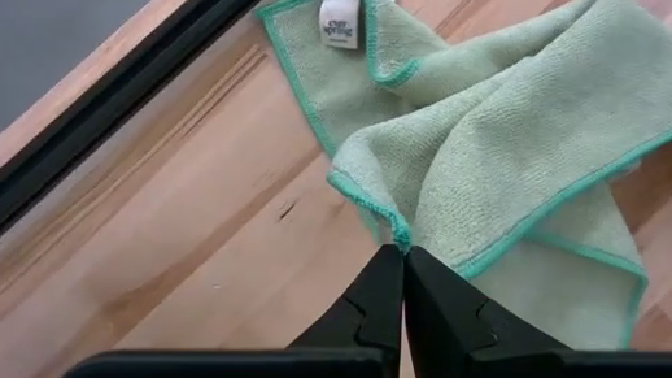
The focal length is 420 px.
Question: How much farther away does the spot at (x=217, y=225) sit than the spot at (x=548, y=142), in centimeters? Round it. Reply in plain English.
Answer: It's 6 cm deeper.

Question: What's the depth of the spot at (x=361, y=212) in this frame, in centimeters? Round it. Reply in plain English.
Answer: The spot at (x=361, y=212) sits about 26 cm away.

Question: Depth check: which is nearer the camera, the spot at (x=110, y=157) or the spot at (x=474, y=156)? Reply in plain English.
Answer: The spot at (x=474, y=156) is closest.

